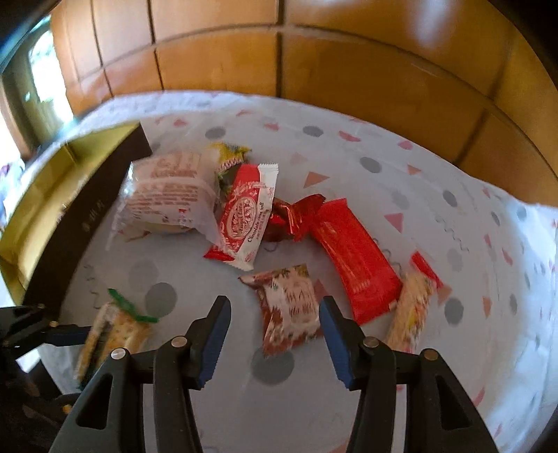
Looking at this photo, what's the depth of the spot at pixel <144, 161>, in cm? 16.7 cm.
Looking at this photo, what's the depth of the spot at pixel <183, 80>, in cm? 40.8 cm.
Looking at this photo, what's the depth of the spot at pixel <443, 322>, in cm? 14.9 cm.
Looking at this photo, what's the depth of the spot at pixel <244, 309>, in cm? 15.8 cm.
Looking at this photo, what's the depth of the spot at pixel <298, 209>, in cm? 16.4 cm.
Looking at this photo, what's the depth of the spot at pixel <361, 252>, in cm? 17.3 cm.
Looking at this photo, what's the depth of the spot at pixel <375, 206>, in cm? 21.8 cm.
